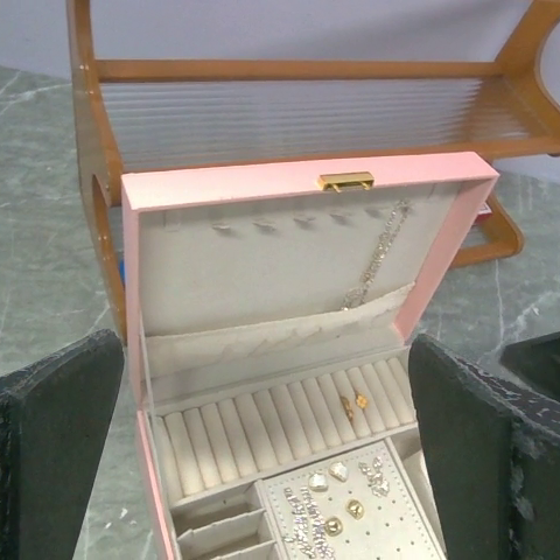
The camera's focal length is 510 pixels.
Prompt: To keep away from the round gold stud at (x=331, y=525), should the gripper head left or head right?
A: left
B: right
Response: A

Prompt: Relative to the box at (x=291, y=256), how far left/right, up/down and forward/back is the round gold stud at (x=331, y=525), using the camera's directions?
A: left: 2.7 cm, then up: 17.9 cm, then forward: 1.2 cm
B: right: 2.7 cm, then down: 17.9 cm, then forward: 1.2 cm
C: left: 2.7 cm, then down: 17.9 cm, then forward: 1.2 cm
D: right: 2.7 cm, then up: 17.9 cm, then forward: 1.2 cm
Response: B

